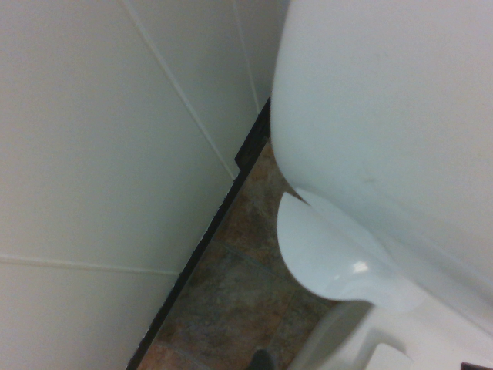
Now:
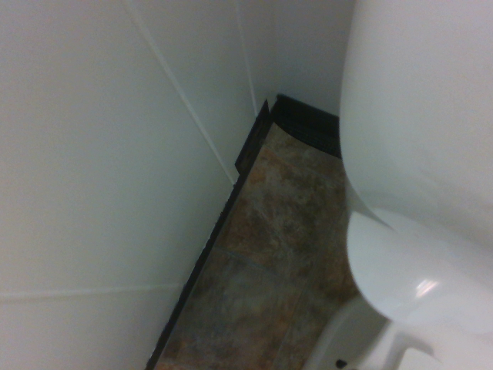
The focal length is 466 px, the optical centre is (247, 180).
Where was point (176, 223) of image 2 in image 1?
[170, 210]
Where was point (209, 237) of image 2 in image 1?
[207, 229]
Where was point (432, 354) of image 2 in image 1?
[404, 352]
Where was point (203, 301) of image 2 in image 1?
[199, 291]
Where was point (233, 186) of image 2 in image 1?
[233, 181]
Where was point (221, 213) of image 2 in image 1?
[220, 206]
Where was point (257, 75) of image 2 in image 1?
[258, 74]
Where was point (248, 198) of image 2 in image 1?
[249, 194]
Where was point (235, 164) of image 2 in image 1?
[235, 159]
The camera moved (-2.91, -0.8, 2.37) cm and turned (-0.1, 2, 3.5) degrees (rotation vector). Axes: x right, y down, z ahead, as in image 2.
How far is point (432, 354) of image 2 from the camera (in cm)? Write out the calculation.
Same point in image 1: (404, 352)
Lens distortion: small
Without the rotation = (404, 352) rotated by (0.1, -2, -3.5) degrees = (396, 340)
Parallax in x = 396 − 432 = -36 px
Pixels from centre = 396 − 247 = 149 px
Depth = (focal length × move right − pixels from centre × move ahead) / parallax = (466 × (-2.91) − 149 × 2.37) / (-36) = (-1356.06 − 353.13) / (-36) = -1709.19 / (-36) = 47.5 cm
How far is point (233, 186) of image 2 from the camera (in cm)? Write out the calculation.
Same point in image 1: (233, 181)
Lens distortion: small
Without the rotation = (233, 181) rotated by (0.1, -2, -3.5) degrees = (217, 182)
Parallax in x = 217 − 233 = -16 px
Pixels from centre = 217 − 247 = -30 px
Depth = (focal length × move right − pixels from centre × move ahead) / parallax = (466 × (-2.91) − (-30) × 2.37) / (-16) = (-1356.06 − (-71.1)) / (-16) = -1284.96 / (-16) = 80.3 cm
